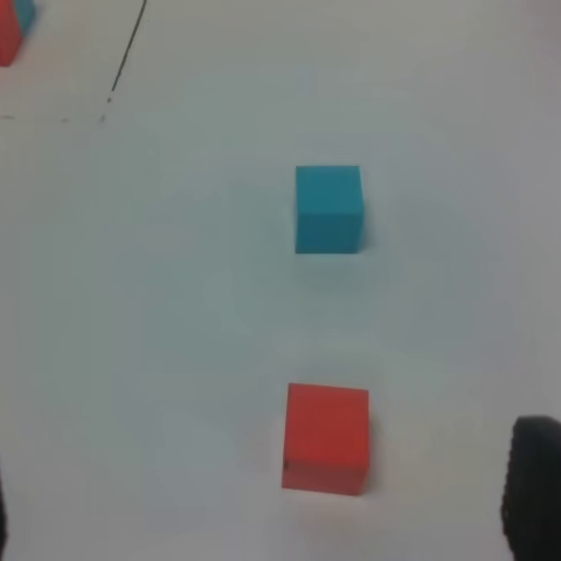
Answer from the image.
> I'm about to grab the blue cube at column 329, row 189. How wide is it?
~4.0 cm.
